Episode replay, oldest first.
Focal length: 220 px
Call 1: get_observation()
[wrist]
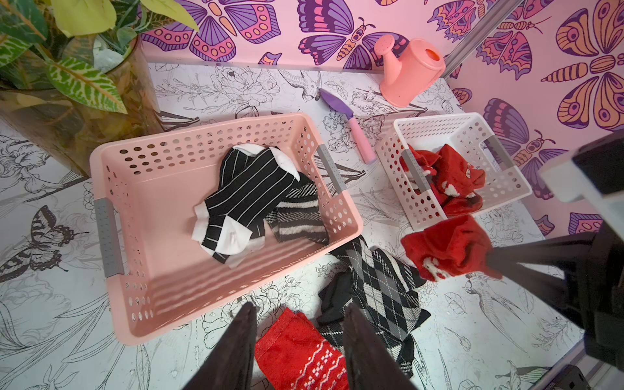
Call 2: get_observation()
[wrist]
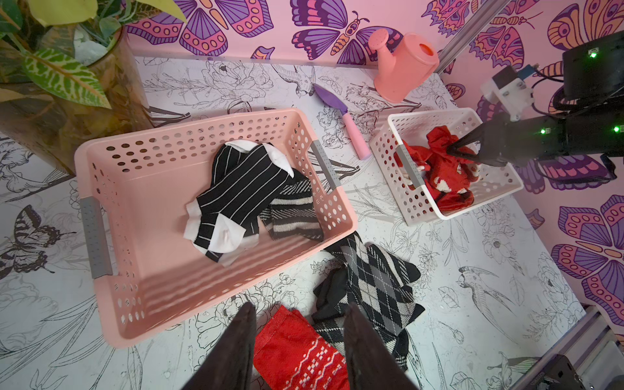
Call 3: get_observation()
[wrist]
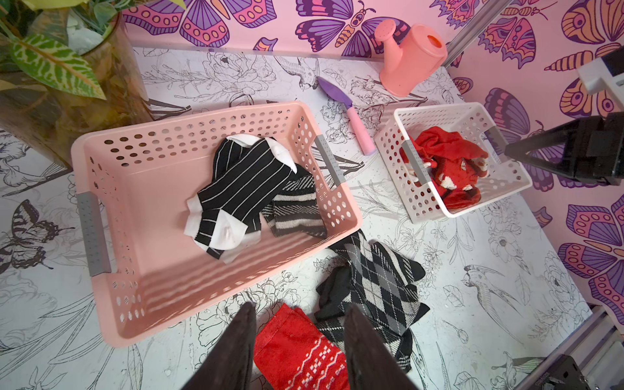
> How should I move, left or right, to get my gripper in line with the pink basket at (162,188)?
Left.
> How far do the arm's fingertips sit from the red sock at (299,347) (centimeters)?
~22.0 cm.
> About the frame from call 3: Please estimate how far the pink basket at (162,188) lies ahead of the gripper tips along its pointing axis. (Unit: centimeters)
~22.0 cm.
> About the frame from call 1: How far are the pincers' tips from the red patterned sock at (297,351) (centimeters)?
~22.4 cm.
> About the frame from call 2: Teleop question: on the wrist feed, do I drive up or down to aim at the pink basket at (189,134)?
Up.
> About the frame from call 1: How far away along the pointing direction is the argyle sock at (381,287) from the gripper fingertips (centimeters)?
~18.1 cm.
